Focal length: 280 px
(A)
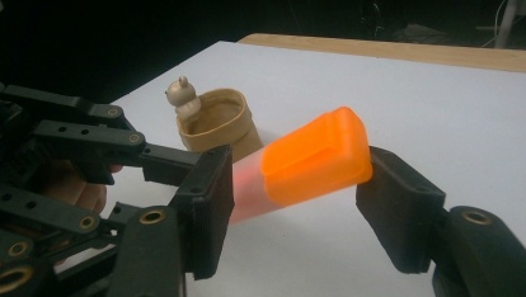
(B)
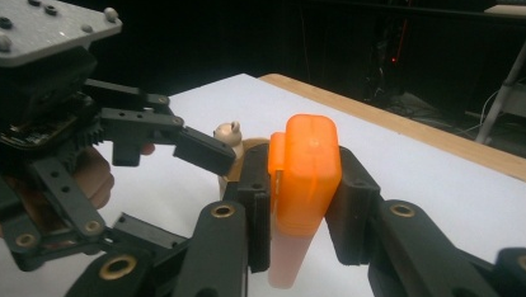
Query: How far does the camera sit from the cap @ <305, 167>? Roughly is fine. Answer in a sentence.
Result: From the viewpoint of this photo, the cap @ <305, 167> is 0.08 m away.
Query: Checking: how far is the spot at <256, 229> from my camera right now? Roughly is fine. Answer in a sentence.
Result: In camera coordinates, the spot at <256, 229> has a depth of 0.07 m.
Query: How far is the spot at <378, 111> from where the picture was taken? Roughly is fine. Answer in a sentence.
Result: The photo places the spot at <378, 111> at a depth of 0.54 m.
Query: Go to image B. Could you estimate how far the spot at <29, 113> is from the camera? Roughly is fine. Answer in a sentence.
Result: The range from the camera to the spot at <29, 113> is 0.13 m.
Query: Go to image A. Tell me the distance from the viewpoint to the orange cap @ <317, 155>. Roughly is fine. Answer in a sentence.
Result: By my estimate, the orange cap @ <317, 155> is 0.08 m from the camera.
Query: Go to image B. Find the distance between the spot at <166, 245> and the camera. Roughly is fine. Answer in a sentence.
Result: Along the camera's viewing axis, the spot at <166, 245> is 0.11 m out.
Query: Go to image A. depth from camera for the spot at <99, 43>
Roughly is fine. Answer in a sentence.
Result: Seen from the camera, the spot at <99, 43> lies at a depth of 0.98 m.
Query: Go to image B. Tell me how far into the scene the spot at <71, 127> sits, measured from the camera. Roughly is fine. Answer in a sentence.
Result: The spot at <71, 127> is at a depth of 0.15 m.
